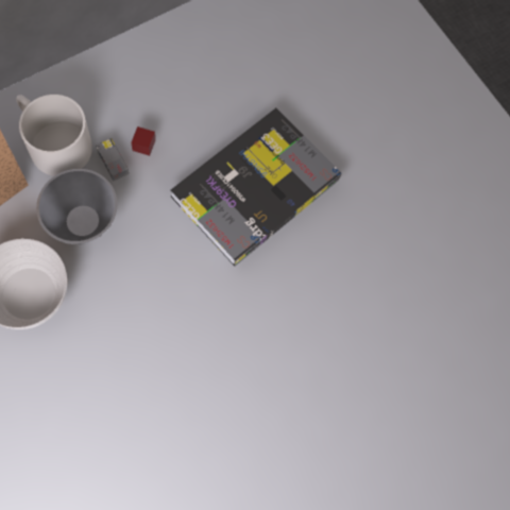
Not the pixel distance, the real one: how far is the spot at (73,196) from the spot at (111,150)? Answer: 3.4 inches.
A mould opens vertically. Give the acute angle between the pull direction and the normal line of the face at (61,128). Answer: 1 deg.
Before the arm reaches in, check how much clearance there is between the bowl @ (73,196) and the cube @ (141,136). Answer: 3.2 inches.
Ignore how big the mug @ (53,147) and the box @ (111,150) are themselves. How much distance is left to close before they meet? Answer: 0.3 inches.
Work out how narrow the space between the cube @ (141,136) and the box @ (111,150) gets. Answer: 0.8 inches.
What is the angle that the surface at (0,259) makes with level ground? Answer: 68 deg.
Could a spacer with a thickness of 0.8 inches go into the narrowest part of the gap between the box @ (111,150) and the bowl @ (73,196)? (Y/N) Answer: Y.
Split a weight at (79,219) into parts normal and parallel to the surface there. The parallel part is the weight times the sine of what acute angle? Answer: 0 deg.
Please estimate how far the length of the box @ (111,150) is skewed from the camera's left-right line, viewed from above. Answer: 61 deg.
